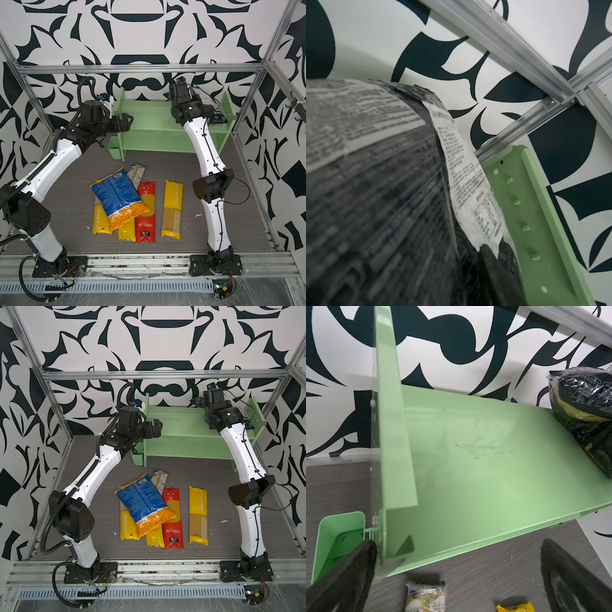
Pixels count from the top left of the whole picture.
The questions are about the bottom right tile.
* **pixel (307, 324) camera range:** 8.9 in.
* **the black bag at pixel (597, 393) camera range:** 9.7 in.
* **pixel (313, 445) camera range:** 15.4 in.
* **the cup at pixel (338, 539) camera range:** 12.8 in.
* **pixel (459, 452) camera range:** 8.1 in.
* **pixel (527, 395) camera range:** 20.8 in.
